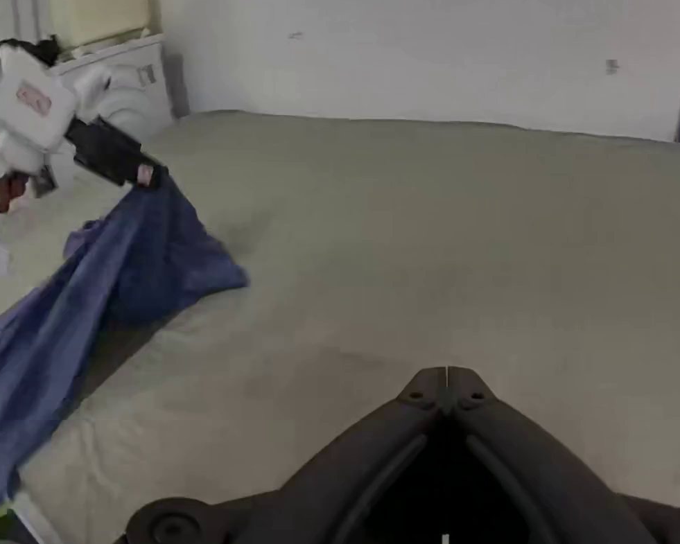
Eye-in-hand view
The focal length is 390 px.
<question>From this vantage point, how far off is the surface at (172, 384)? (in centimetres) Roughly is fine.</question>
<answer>The depth is 42 cm.</answer>
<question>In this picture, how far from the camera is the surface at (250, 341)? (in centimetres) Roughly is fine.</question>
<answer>I'd say 46 cm.</answer>
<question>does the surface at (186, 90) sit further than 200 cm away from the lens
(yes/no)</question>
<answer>no</answer>
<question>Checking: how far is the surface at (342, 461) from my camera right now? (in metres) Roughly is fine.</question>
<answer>Maybe 0.08 m.</answer>
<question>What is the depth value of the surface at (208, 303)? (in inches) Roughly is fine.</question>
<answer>Close to 20 in.</answer>
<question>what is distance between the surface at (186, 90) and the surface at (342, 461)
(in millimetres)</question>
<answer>The distance is about 1835 mm.</answer>
